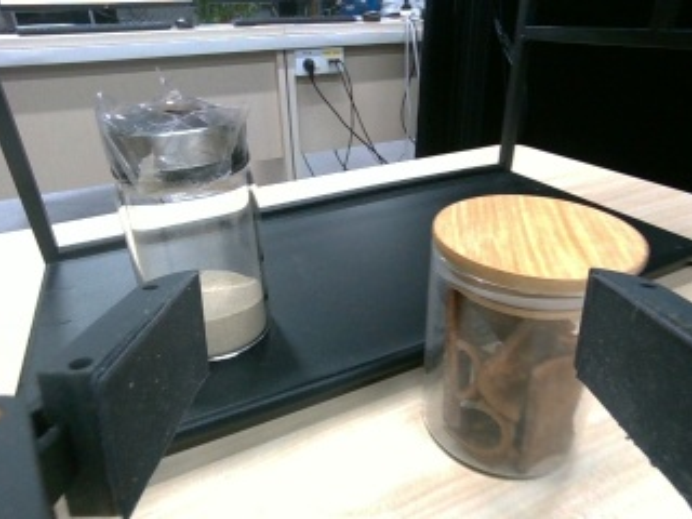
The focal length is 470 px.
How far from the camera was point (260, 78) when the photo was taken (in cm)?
154.8

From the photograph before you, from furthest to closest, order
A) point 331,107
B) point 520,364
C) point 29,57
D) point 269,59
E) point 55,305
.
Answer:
point 331,107, point 269,59, point 29,57, point 55,305, point 520,364

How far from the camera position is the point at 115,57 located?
51.93 inches

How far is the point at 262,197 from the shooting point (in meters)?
0.441

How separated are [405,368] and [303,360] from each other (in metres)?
0.049

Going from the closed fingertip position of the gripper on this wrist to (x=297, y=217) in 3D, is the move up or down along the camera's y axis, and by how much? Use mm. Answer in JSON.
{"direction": "up", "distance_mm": 40}

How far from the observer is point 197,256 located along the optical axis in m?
0.192

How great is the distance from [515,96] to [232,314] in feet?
1.090

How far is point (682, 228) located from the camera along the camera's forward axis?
0.358 metres

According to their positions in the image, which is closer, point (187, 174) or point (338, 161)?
point (187, 174)

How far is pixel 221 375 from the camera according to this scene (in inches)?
8.29

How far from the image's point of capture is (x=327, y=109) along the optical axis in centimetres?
168.3

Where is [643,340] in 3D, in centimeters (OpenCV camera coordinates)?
(5.0, 1.4, 7.8)

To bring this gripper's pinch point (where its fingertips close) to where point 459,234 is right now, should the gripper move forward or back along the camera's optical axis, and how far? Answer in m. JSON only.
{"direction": "forward", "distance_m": 0.041}

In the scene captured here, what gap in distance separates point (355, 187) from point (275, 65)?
1252mm

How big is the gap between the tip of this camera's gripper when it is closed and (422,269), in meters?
0.182

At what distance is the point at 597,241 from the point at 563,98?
1239 mm

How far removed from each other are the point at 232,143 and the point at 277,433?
0.388 feet

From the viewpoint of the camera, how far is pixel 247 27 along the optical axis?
64.59 inches

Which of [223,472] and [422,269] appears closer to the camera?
[223,472]

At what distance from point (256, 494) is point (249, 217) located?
10.9cm

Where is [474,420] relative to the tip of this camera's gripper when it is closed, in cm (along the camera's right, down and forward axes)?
(3.4, 5.0, 5.3)

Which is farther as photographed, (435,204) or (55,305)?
(435,204)

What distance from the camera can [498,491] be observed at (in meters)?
0.167

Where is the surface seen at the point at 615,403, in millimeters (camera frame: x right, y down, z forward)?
(50, 27, 86)

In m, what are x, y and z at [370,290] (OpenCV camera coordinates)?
(0.014, 0.018, 0.272)

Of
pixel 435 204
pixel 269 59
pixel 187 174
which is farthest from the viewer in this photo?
pixel 269 59
